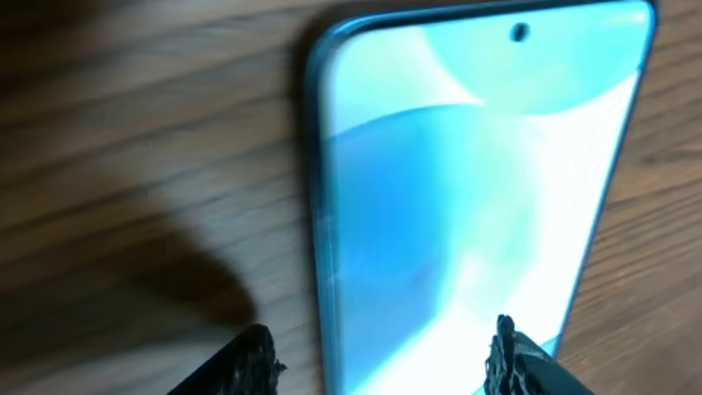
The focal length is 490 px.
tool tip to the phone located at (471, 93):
5.2 centimetres
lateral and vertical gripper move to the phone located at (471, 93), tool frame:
right 1.5 centimetres, then up 4.7 centimetres
